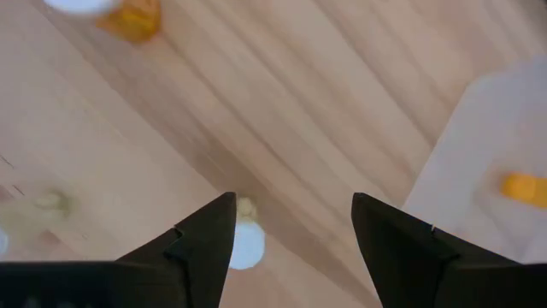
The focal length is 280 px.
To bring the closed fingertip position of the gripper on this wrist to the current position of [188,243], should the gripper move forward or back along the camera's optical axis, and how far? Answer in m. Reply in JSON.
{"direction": "back", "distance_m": 0.044}

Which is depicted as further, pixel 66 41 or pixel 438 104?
pixel 438 104

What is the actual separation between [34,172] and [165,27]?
141 millimetres

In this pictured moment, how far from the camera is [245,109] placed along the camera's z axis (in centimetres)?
20.3

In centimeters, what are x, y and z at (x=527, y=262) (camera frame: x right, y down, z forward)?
(22.7, 9.4, 24.3)

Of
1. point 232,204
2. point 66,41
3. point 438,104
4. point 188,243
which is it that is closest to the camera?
point 188,243

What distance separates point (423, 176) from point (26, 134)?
0.976 ft

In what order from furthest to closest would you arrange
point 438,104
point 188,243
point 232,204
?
point 438,104 → point 232,204 → point 188,243

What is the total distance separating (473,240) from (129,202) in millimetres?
279

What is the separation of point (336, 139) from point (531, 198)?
0.154m

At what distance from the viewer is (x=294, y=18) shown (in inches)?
7.74

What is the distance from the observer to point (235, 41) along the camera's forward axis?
0.643ft

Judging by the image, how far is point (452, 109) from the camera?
0.700 feet

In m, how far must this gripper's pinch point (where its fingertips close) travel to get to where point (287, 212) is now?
0.109

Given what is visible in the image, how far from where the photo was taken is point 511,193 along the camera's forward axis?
0.717 ft

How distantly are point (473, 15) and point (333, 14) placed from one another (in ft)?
0.350

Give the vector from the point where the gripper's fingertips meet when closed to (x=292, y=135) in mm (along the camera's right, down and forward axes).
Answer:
(5, -34, 98)

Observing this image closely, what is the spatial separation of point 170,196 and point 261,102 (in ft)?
0.321

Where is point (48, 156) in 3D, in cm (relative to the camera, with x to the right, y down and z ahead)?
(-16.1, 0.1, 19.8)

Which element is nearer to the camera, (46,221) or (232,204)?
(232,204)

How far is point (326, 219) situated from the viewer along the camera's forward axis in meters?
0.218

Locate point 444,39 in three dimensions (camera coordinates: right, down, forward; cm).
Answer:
(13.0, -8.7, 20.6)

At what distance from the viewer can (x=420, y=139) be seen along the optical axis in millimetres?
215

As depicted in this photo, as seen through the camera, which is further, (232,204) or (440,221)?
(440,221)

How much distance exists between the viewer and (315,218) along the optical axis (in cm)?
21.7

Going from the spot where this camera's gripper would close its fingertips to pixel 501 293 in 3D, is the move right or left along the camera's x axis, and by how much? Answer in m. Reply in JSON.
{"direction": "right", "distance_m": 0.028}

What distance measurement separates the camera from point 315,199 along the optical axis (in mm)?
215
